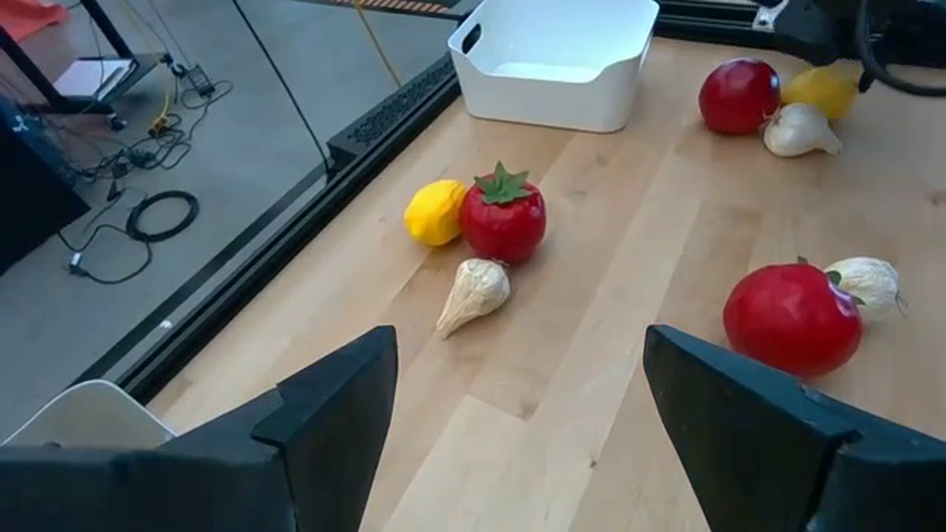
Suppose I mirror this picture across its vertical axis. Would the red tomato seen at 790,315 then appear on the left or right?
Left.
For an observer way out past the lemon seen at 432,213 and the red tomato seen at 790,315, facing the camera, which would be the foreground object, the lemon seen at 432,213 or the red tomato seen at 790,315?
The lemon.
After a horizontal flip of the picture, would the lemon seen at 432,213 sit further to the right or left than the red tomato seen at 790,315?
Right.
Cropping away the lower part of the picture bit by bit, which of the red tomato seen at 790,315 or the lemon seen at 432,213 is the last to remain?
The lemon.
